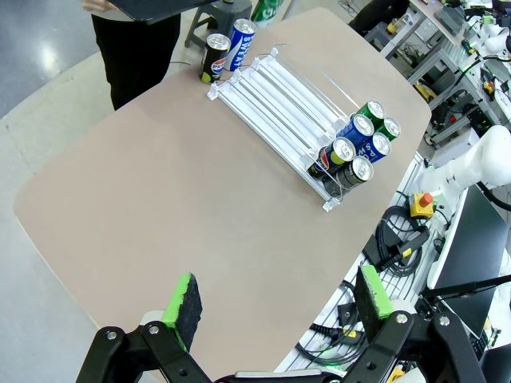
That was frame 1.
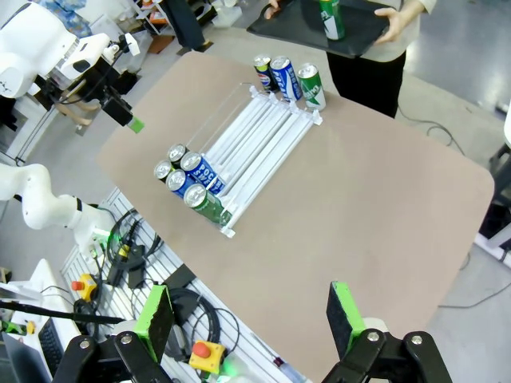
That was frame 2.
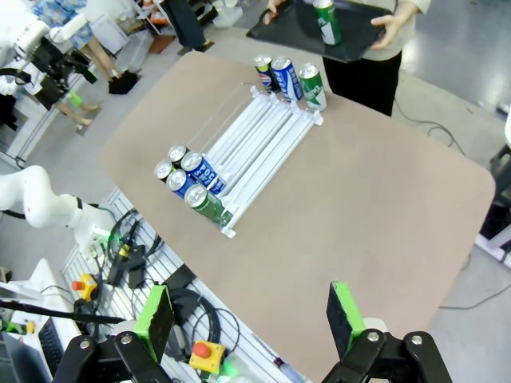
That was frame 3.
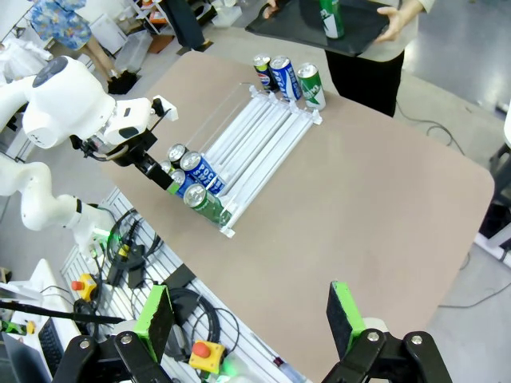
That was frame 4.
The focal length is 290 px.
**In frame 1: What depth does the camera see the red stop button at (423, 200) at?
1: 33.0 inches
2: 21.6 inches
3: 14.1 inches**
1

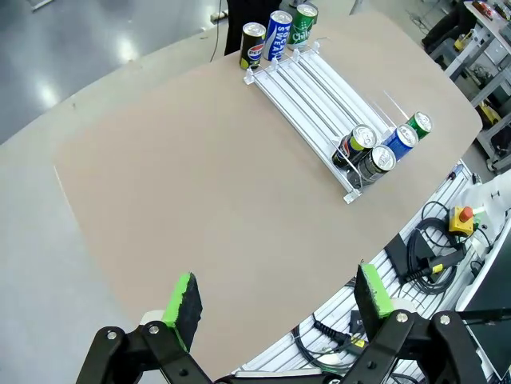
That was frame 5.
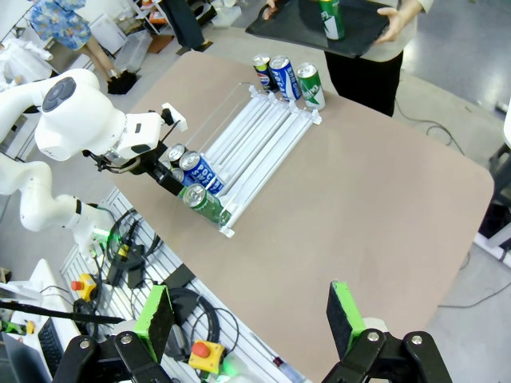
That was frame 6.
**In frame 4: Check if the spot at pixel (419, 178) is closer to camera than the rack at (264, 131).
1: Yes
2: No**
1

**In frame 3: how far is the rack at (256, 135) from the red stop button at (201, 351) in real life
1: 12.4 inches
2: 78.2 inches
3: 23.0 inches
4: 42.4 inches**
3

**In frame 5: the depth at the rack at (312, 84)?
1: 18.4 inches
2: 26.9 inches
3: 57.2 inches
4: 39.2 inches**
2

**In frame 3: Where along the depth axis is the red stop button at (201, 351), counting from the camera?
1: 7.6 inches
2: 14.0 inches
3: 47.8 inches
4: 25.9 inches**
4

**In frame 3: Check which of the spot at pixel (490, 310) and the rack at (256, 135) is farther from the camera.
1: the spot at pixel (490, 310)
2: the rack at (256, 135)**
1

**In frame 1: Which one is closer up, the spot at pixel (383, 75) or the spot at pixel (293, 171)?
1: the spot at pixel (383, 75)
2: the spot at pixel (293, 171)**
2

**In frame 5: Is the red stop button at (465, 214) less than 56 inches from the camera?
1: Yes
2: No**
1

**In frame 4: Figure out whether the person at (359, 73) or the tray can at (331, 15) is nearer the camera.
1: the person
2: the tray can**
2

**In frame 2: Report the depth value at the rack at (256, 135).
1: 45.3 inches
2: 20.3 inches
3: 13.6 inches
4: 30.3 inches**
4

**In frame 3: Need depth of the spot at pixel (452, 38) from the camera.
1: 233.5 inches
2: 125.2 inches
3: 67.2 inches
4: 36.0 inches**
3

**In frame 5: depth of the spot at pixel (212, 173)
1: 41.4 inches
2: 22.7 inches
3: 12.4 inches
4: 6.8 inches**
2

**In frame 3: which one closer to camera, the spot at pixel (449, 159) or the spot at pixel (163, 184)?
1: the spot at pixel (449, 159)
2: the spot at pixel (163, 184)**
1

